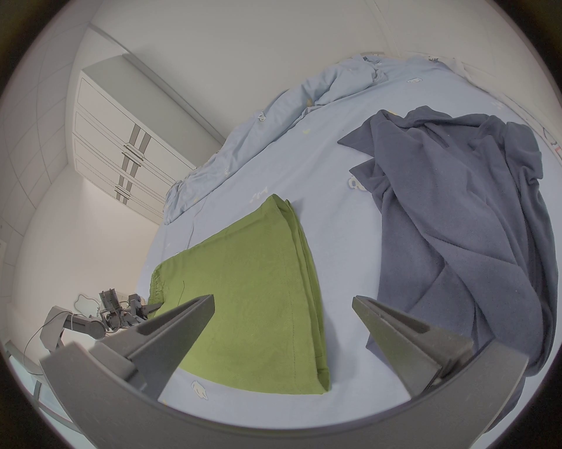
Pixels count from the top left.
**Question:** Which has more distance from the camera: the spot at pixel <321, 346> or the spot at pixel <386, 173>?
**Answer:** the spot at pixel <386, 173>

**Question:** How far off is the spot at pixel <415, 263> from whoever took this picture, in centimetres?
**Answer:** roughly 11.1 cm

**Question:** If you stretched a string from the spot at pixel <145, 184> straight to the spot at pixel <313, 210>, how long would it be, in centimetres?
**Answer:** roughly 188.8 cm

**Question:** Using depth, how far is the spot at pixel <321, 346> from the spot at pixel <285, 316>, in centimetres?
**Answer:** roughly 5.0 cm

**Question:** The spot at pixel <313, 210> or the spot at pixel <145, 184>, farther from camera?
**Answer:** the spot at pixel <145, 184>

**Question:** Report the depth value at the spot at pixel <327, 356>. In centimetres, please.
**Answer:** roughly 11.9 cm

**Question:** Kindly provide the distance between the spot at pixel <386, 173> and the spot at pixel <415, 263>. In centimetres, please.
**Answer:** roughly 10.8 cm

